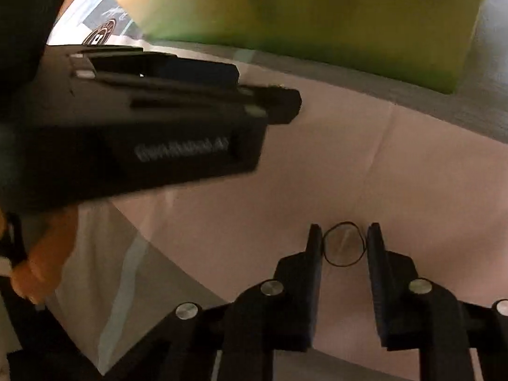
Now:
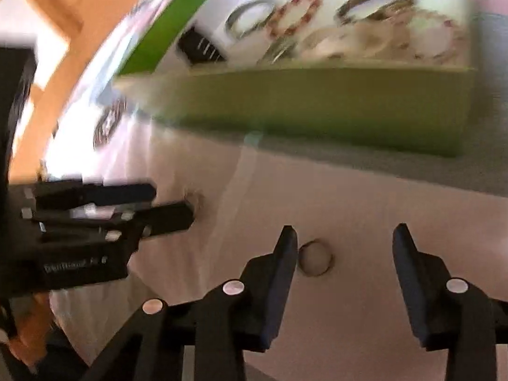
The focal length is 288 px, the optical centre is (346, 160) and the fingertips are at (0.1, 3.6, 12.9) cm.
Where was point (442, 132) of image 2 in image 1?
[442, 64]
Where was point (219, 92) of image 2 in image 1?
out of view
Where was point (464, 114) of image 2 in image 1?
[465, 51]
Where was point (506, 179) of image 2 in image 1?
[497, 123]
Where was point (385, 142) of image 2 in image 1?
[382, 70]
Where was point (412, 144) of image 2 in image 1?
[408, 75]
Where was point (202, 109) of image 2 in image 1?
[200, 21]
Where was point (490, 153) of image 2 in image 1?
[484, 97]
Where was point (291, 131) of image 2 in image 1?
[290, 47]
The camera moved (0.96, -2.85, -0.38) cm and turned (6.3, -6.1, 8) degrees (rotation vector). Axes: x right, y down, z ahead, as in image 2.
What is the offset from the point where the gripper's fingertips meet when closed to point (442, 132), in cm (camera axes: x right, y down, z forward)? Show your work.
Same point in image 1: (442, 64)
Lens distortion: too large to triangulate
Estimated depth ≈ 13.7 cm
Right of the camera ≈ 4.8 cm
Down from the camera ≈ -1.4 cm
Offset = (right, down, depth) − fingertips = (4.8, -1.4, 13.7) − (0.1, 3.6, 12.9) = (4.7, -5.0, 0.8) cm
Between the fingers? no
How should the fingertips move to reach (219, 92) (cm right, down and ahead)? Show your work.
Same point in image 1: out of view, so can't triangulate
Estimated depth ≈ 15.8 cm
Right of the camera ≈ -7.6 cm
Down from the camera ≈ -4.1 cm
Offset = (right, down, depth) − fingertips = (-7.6, -4.1, 15.8) − (0.1, 3.6, 12.9) = (-7.7, -7.7, 2.9) cm
Between the fingers? no
